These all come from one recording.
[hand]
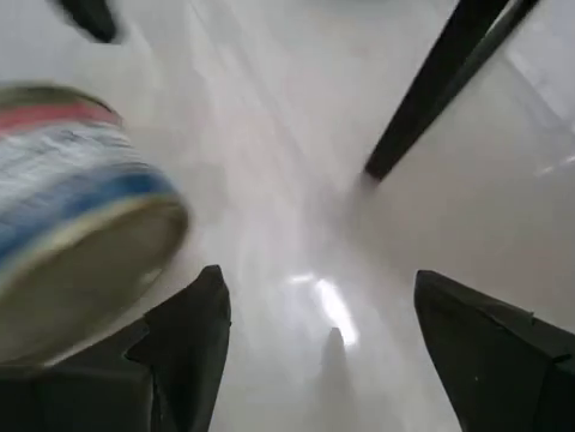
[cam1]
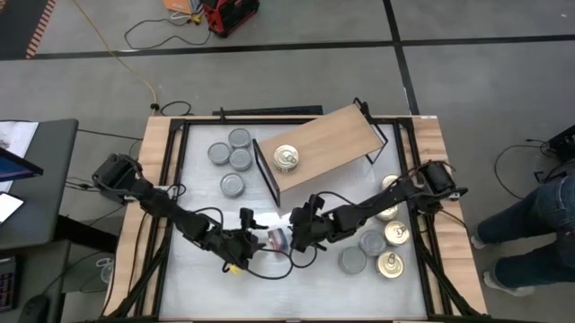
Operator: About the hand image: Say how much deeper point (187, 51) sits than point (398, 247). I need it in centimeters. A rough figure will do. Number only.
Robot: 4
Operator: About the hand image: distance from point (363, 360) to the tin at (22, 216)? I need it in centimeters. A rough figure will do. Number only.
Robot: 13
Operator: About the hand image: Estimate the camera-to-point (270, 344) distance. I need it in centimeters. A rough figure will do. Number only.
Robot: 16
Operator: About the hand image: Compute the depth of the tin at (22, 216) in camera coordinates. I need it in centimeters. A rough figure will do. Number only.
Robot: 8
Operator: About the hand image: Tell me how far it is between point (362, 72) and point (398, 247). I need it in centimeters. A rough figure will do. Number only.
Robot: 10
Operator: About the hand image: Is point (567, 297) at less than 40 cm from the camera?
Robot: yes
